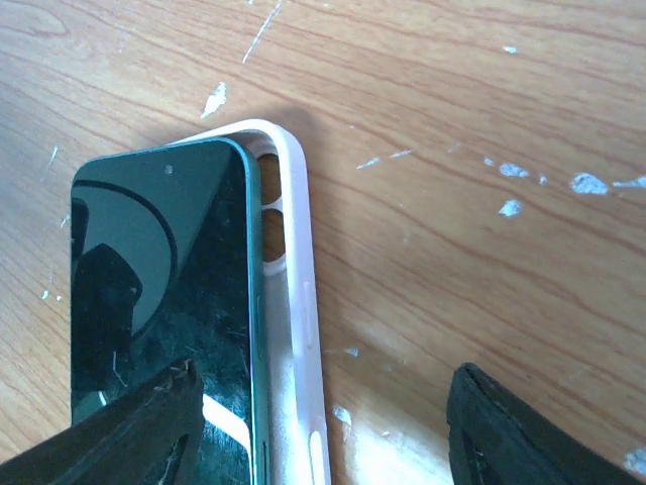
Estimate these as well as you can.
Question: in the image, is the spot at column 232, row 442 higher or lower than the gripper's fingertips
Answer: lower

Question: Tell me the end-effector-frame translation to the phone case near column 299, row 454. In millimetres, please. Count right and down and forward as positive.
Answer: -8, 31, 0

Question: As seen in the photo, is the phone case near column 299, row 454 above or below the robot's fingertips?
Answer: below

